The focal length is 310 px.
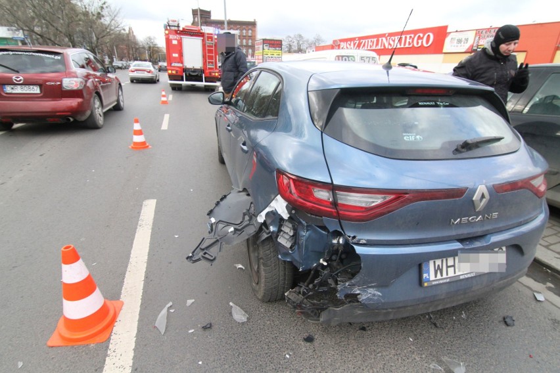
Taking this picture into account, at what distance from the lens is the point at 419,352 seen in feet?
6.77

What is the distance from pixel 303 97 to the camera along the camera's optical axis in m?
2.06

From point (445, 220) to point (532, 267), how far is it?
2.16 meters

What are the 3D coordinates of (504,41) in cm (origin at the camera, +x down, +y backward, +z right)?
(-168, -357, 260)

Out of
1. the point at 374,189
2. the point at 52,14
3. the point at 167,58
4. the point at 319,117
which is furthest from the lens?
the point at 52,14

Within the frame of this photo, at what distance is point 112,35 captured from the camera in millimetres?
54188

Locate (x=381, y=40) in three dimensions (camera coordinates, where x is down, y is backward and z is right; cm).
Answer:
(-1376, -2906, 956)

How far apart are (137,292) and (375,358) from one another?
1848 millimetres

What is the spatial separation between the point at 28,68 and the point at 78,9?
4231cm

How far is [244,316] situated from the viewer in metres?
2.29

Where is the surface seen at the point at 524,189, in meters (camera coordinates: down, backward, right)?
(0.02, -1.88, 1.49)

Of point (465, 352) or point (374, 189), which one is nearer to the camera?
point (374, 189)

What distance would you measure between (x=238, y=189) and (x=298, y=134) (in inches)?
44.1

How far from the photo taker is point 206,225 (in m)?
3.53

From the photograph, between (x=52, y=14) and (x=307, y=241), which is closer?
(x=307, y=241)

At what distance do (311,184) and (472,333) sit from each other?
1703mm

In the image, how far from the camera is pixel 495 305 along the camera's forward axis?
2.48 m

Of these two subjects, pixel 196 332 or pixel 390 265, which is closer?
pixel 390 265

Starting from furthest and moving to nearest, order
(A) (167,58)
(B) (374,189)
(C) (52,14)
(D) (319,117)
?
(C) (52,14), (A) (167,58), (D) (319,117), (B) (374,189)

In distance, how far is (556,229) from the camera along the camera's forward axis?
356 centimetres

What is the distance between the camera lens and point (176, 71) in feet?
54.4

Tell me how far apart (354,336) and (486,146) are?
5.00 ft

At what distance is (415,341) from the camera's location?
2143mm
